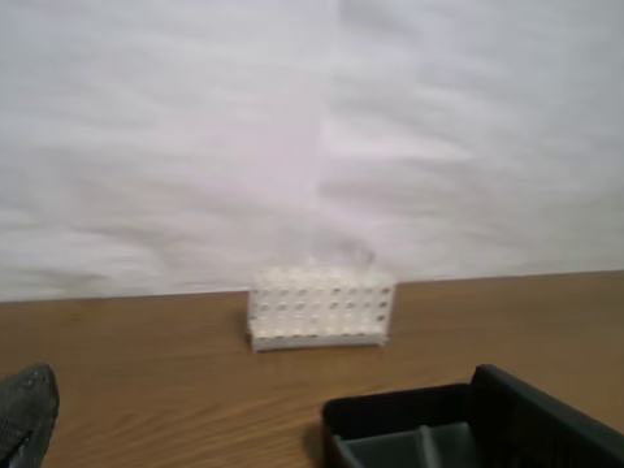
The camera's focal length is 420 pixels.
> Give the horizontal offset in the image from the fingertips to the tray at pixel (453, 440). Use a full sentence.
The off-center distance of the tray from the gripper centerline is 17.2 centimetres to the right.
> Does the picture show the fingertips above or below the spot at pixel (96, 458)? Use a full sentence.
In the picture, the fingertips are above the spot at pixel (96, 458).
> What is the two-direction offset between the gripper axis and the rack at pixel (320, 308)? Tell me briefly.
Move 5.4 centimetres to the right and 24.5 centimetres down.
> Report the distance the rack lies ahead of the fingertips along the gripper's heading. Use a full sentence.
The remaining forward travel before the fingers are even with the rack is 36.4 centimetres.
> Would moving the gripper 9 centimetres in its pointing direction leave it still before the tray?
yes
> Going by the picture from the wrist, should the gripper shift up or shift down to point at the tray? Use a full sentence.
Going by the hand-eye camera, the hand must shift toward the tray down.
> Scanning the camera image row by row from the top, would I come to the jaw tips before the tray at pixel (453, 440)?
Yes.
